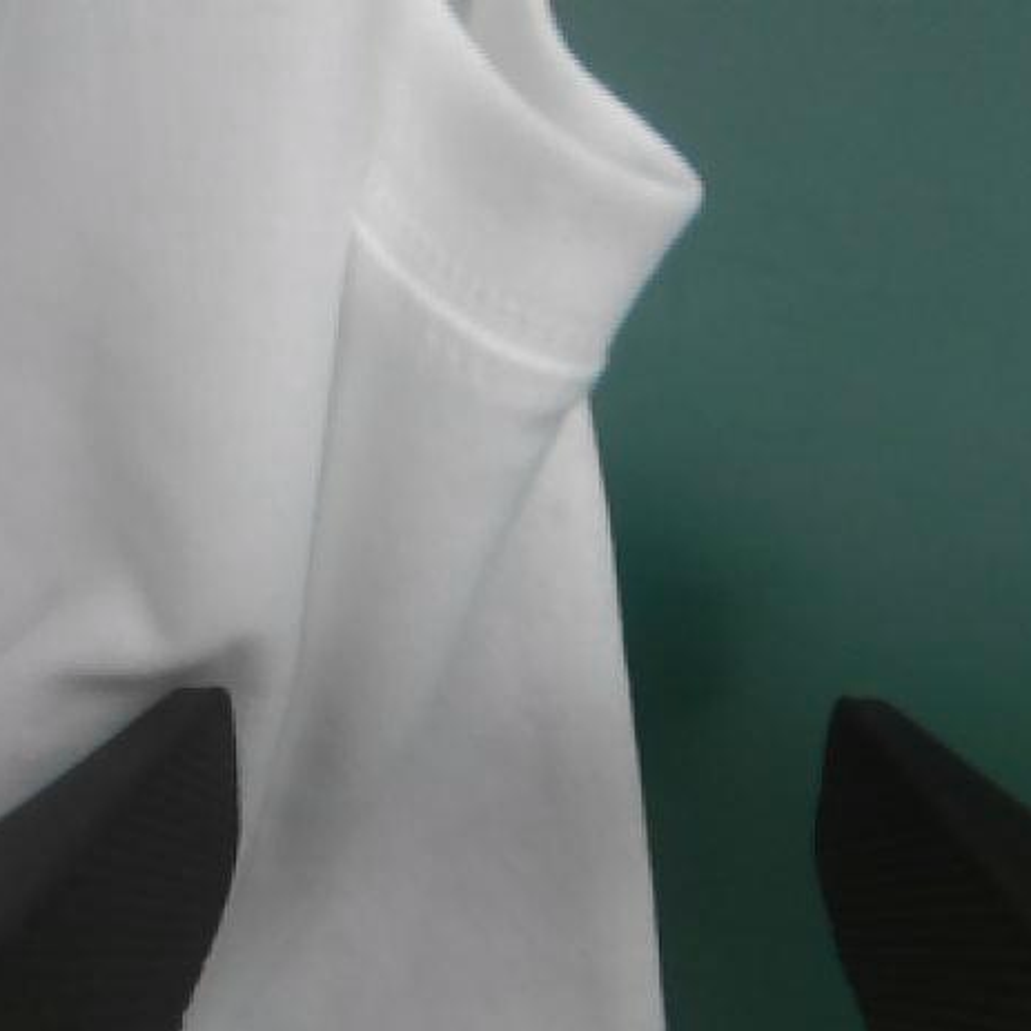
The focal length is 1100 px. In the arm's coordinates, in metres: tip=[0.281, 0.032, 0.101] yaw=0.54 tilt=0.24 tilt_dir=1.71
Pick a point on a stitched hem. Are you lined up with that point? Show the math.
Stitched hem: at (522, 290)
Where the gripper would land: (513, 703)
Offset right in the image ≈ 0.000 m
Offset up in the image ≈ 0.054 m
Image right, in the arm's axes = (cos(yaw), sin(yaw)) = (cos(0.54), sin(0.54)) = (0.858, 0.514)
Image up, in the arm's axes = (-sin(yaw), cos(yaw)) = (-0.514, 0.858)
Move = offset right * image right + offset up * image up = 0.000 * (0.858, 0.514) + 0.054 * (-0.514, 0.858) = (-0.028, 0.046) m
Target = tip + move = (0.281, 0.032) + (-0.028, 0.046) = (0.253, 0.078) m
Length of the move = sqrt((-0.028)^2 + 0.046^2) = 0.054 m
Lined up (within 0.02 m)? 0.054 >= 0.02, so no
